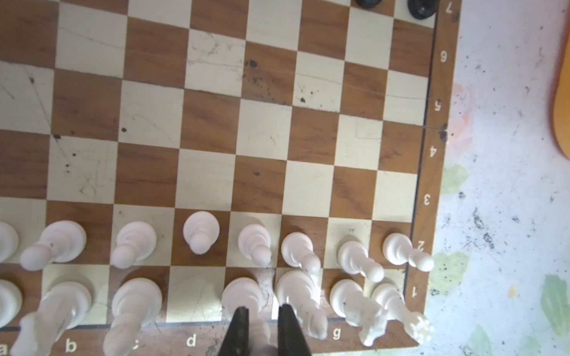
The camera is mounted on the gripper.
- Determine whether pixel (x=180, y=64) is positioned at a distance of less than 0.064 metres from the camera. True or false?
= false
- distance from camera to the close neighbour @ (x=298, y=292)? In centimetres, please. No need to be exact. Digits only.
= 12
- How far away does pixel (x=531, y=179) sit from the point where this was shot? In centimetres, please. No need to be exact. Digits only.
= 20
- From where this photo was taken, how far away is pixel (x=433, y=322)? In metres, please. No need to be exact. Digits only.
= 0.18
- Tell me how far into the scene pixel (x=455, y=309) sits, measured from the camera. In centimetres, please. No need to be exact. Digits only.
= 19
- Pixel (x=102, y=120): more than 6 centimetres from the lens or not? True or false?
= true
